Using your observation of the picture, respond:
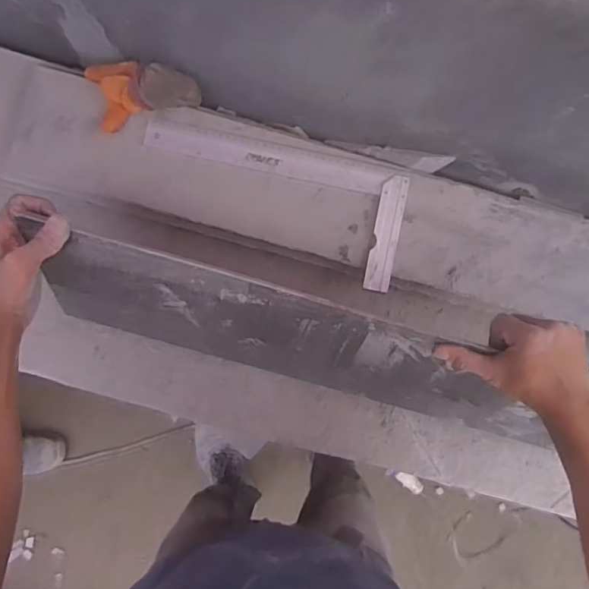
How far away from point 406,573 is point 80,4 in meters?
1.505

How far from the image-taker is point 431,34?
1.717 feet

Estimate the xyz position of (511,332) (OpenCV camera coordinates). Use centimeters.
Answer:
(22.1, 3.9, 51.9)

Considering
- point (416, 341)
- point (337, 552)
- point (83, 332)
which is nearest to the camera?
point (337, 552)

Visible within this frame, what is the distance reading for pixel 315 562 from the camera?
0.407m

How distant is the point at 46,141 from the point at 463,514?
1432 millimetres

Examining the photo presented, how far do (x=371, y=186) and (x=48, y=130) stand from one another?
1.447 feet

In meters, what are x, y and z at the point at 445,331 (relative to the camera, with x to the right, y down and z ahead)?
(0.229, 0.057, 0.777)

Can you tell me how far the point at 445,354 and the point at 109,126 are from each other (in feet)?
1.716

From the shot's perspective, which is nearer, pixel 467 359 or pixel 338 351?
pixel 467 359

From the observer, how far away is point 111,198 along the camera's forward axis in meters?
0.722

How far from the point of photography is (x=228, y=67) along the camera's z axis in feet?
2.312

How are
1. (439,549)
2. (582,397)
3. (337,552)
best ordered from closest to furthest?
(337,552), (582,397), (439,549)

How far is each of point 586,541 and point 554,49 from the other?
45.2cm

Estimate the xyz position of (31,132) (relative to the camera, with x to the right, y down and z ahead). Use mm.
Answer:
(-353, -215, 723)

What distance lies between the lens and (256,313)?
1.949 feet

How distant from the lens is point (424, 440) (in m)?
0.755

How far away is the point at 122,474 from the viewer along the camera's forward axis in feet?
4.876

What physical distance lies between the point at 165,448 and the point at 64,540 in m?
0.403

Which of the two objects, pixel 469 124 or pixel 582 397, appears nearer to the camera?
pixel 582 397

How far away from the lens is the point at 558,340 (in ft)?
1.615

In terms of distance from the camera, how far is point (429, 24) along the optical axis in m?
0.511

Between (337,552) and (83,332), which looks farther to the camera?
(83,332)
